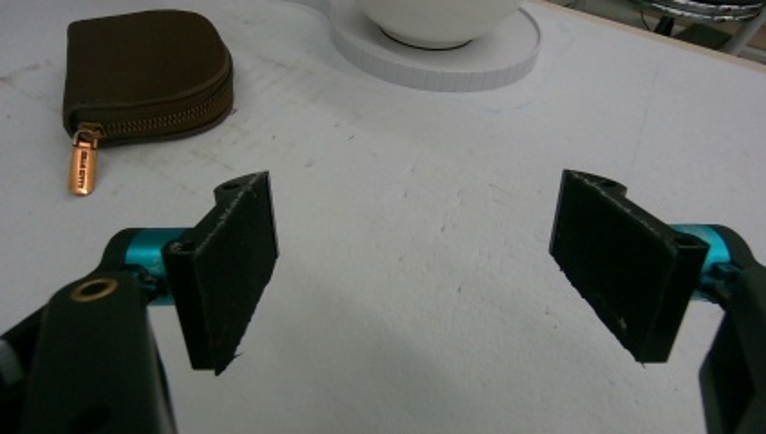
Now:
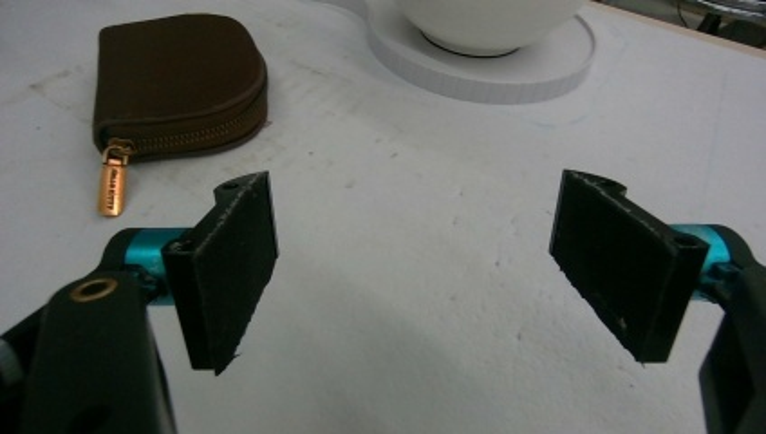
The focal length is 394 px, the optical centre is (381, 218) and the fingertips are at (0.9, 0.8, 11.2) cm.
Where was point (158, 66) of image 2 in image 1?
[126, 56]
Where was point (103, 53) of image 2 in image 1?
[72, 45]
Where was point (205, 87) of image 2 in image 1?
[172, 75]
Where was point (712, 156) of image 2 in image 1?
[641, 136]
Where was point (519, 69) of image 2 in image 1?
[470, 60]
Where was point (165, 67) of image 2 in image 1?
[133, 58]
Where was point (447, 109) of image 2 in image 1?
[402, 97]
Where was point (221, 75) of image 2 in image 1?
[187, 64]
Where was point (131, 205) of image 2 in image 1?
[101, 184]
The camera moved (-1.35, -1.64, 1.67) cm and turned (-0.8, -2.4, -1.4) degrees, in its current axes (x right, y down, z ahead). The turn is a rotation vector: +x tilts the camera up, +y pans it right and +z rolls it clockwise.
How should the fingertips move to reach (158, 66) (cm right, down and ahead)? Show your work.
Match in image 1: (126, 56)
Lens distortion: small
Corrected for the turn = (126, 56) rotated by (0.8, 2.4, 1.4) degrees = (151, 48)
Shift in y = 48 - 66 = -18 px
Pixels from centre = 48 - 218 = -170 px
Depth = (focal length × move down - pixels from centre × move ahead) / shift = (394 × (-1.64) - (-170) × 1.67) / (-18) = (-646.16 - (-283.9)) / (-18) = -362.26 / (-18) = 20.1 cm
Right of the camera = (x - centre x) × depth / focal length = (158 - 381) × 20.1 / 394 = -11.4 cm
Down from the camera = (y - centre y) × depth / focal length = (66 - 218) × 20.1 / 394 = -7.8 cm
From the fingertips = (right, down, depth) - fingertips = (-11.4, -7.8, 20.1) - (0.9, 0.8, 11.2) = (-12.3, -8.6, 8.9) cm
Between the fingers? no
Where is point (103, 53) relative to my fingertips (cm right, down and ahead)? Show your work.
Match in image 1: (72, 45)
Lens distortion: small
Corrected for the turn = (72, 45) rotated by (0.8, 2.4, 1.4) degrees = (100, 37)
Shift in y = 37 - 53 = -16 px
Pixels from centre = 37 - 218 = -181 px
Depth = (focal length × move down - pixels from centre × move ahead) / shift = (394 × (-1.64) - (-181) × 1.67) / (-16) = (-646.16 - (-302.27)) / (-16) = -343.89 / (-16) = 21.5 cm
Right of the camera ≈ -15.4 cm
Down from the camera ≈ -9.1 cm
From the fingertips = (right, down, depth) - fingertips = (-15.4, -9.1, 21.5) - (0.9, 0.8, 11.2) = (-16.3, -9.9, 10.3) cm
Between the fingers? no
